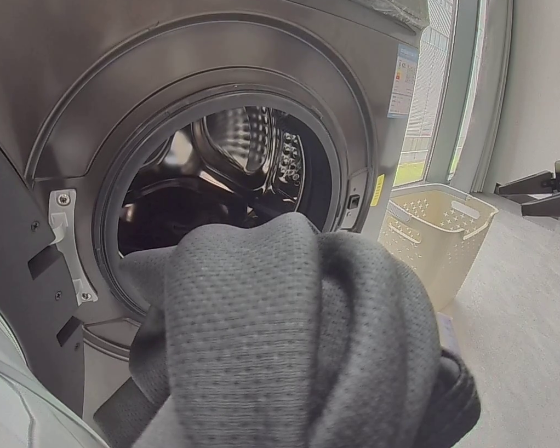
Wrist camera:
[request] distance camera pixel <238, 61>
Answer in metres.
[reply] Roughly 0.242 metres
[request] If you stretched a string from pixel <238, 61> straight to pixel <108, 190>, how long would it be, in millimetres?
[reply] Roughly 175 millimetres
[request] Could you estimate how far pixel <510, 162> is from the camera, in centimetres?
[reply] Roughly 170.2 centimetres
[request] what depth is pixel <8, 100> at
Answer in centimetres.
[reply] Roughly 14.7 centimetres
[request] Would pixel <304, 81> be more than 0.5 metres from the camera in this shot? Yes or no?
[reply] No
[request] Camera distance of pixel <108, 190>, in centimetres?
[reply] Roughly 23.3 centimetres
